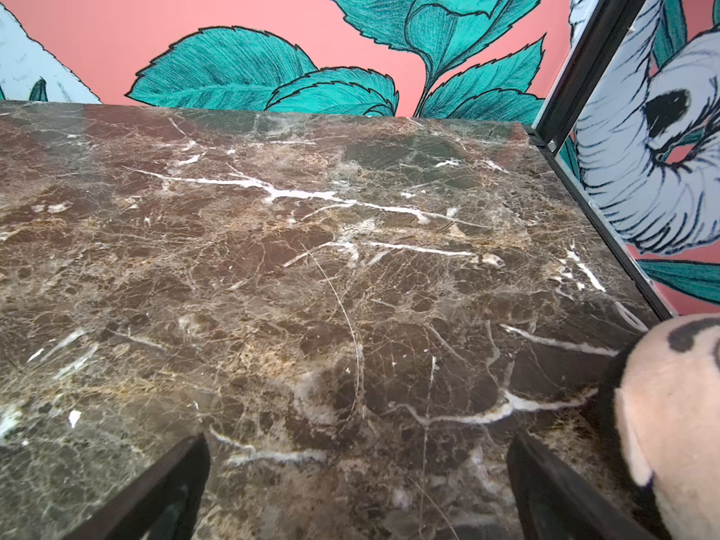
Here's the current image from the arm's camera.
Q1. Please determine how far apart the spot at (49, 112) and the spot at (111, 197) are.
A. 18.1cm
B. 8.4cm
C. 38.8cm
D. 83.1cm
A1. A

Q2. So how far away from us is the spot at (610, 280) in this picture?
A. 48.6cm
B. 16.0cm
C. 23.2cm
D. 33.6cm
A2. C

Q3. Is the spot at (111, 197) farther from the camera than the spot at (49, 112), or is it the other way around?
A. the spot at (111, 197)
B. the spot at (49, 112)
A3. B

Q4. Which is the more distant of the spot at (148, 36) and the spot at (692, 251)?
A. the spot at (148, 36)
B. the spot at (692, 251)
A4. A

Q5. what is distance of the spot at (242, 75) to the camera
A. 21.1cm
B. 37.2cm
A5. B

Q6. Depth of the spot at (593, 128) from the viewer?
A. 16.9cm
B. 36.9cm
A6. B

